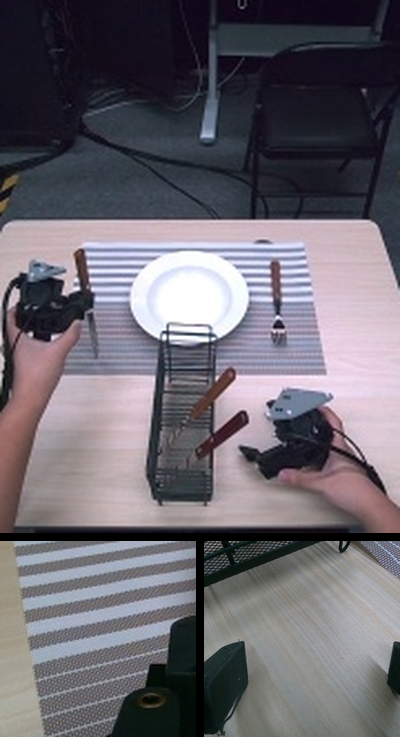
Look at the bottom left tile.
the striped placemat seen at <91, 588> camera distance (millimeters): 276
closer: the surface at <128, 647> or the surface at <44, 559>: surface at <128, 647>
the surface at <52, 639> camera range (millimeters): 255
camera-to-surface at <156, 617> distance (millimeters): 256
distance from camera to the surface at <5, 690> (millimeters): 238
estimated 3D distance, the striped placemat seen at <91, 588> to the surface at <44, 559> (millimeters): 49
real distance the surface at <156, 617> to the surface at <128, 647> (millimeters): 32
